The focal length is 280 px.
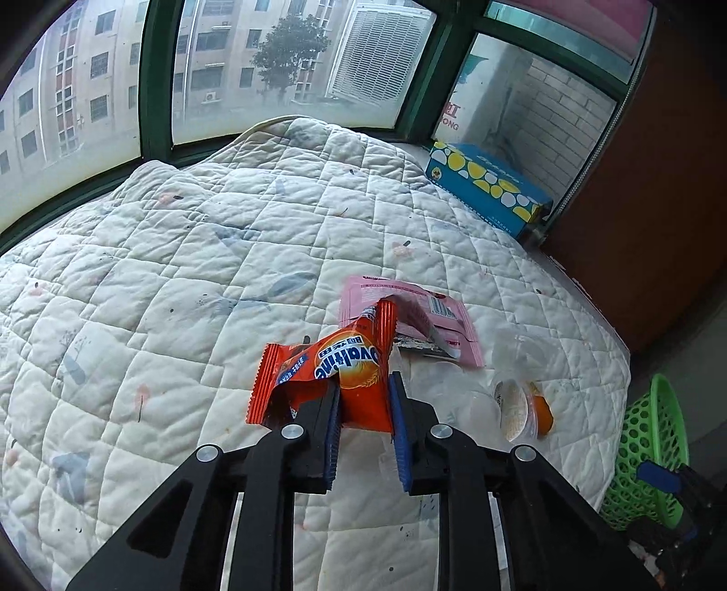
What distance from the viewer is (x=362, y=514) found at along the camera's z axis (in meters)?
0.143

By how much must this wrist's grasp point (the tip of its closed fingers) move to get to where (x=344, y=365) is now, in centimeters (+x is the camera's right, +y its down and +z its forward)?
(-0.7, -1.2, -1.8)

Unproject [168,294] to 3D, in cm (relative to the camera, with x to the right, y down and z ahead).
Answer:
(-17.0, -1.3, 20.2)

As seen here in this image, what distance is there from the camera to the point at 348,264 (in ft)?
0.913

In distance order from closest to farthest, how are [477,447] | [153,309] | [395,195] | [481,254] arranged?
1. [477,447]
2. [153,309]
3. [481,254]
4. [395,195]

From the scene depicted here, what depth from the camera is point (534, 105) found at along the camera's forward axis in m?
0.751

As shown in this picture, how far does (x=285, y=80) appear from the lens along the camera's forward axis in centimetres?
38.0

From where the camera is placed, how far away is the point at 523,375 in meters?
0.247

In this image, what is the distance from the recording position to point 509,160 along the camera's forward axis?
3.065 ft

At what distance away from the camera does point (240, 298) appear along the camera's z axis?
22.1 centimetres

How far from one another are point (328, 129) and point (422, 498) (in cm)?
54.4

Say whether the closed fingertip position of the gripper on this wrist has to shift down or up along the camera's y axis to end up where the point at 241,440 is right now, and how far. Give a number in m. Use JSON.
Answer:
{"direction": "down", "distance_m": 0.050}

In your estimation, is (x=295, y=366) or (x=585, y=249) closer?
(x=295, y=366)

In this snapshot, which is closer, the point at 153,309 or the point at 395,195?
the point at 153,309

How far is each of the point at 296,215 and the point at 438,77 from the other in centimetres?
58.3

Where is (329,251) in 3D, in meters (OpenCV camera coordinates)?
(-0.035, -0.060, 0.285)

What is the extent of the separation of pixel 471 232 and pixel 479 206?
0.281ft

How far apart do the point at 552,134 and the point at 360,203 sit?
3.385 feet

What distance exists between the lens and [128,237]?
8.73 inches

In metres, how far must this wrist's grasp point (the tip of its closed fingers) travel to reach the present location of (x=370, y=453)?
0.075

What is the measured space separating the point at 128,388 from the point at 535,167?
132.1cm

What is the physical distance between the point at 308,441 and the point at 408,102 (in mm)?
777

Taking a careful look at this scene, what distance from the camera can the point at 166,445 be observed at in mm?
133

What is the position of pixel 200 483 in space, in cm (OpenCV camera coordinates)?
(-4.1, 4.4, 5.2)

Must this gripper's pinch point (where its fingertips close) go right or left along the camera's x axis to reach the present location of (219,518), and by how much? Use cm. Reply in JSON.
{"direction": "left", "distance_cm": 3.7}

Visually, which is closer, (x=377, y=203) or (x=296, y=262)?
(x=296, y=262)

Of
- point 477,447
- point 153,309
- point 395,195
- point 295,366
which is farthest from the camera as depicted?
point 395,195
